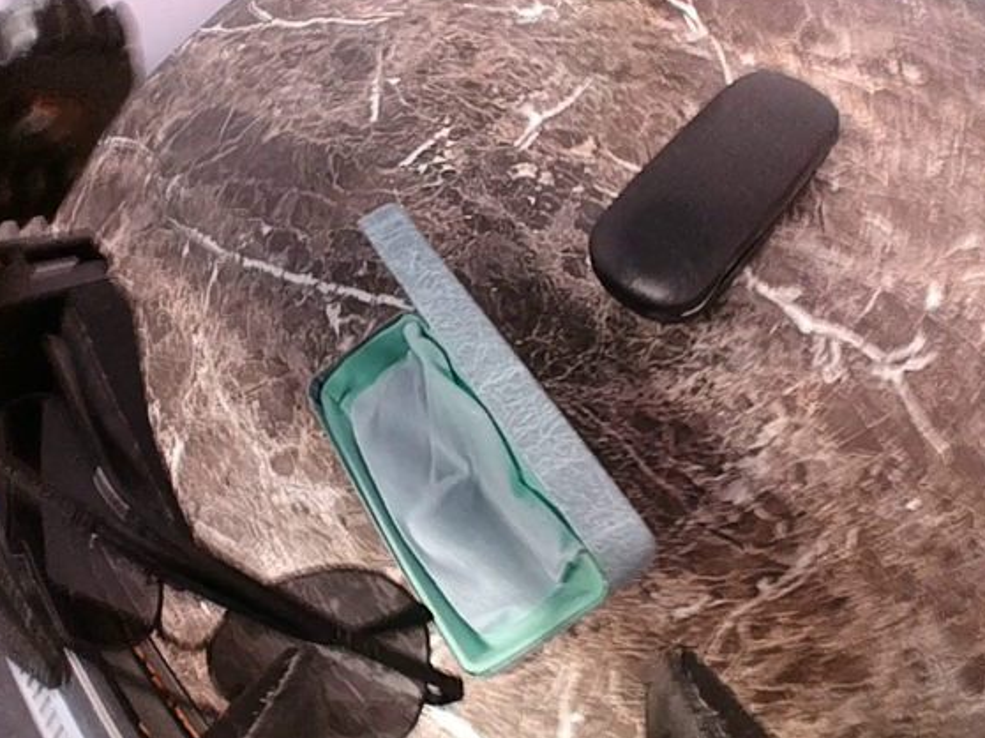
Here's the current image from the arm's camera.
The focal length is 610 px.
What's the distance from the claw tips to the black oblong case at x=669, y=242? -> approx. 20.1 centimeters
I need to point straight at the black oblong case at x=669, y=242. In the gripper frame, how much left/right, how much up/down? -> right by 7.8 centimeters; up by 3.1 centimeters
